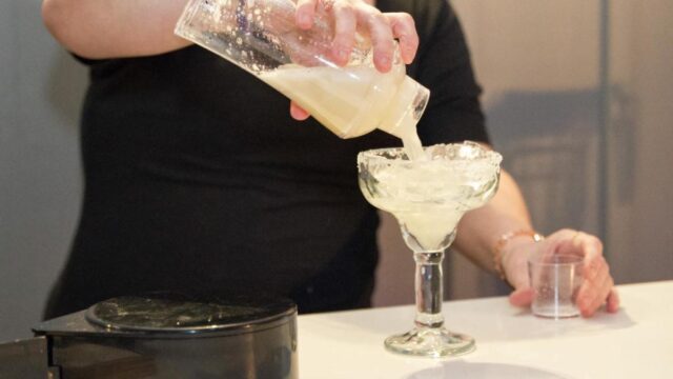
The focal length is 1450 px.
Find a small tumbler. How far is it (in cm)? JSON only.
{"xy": [555, 283], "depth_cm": 130.7}
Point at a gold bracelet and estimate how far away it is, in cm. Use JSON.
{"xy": [504, 242], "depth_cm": 141.5}
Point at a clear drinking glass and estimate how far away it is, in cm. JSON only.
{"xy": [429, 224], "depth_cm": 114.1}
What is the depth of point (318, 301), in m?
1.472
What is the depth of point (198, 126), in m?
1.422
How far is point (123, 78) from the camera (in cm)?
143.1
